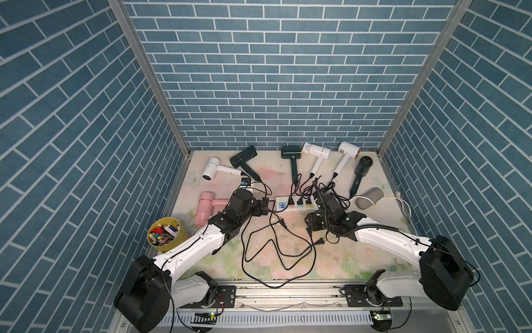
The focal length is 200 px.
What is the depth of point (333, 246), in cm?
88.1
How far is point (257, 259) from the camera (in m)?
0.84
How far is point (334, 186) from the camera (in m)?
1.06
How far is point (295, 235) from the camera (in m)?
0.91
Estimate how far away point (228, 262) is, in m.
0.83
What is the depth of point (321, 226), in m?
0.75
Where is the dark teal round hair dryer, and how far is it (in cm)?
(362, 169), 107.3 cm
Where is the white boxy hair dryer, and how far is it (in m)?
(316, 165), 1.129 m
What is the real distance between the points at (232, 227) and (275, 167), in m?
0.60
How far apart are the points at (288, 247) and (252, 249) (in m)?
0.15
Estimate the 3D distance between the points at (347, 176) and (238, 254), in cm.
68.3
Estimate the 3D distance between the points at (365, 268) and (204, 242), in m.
0.66
